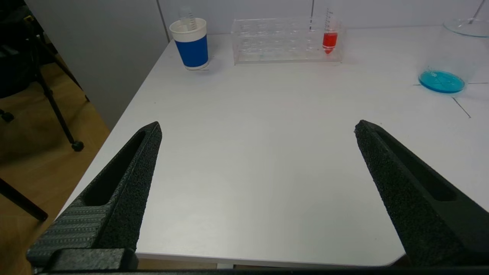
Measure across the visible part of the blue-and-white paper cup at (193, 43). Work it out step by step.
Real size ≈ 6.3 cm
Endpoints: (177, 46), (206, 42)
Size in pixels = √((206 - 177)² + (46 - 42)²) = 29 px
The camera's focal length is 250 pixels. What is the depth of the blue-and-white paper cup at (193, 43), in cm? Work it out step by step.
Distance from the camera = focal length · real size / size in pixels = 250 · 6.3 / 29 = 54.3 cm
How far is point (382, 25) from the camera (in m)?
0.628
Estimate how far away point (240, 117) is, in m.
0.434
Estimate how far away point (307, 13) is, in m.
0.641
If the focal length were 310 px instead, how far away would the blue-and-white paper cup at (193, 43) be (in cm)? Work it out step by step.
Distance from the camera = focal length · real size / size in pixels = 310 · 6.3 / 29 = 67.3 cm
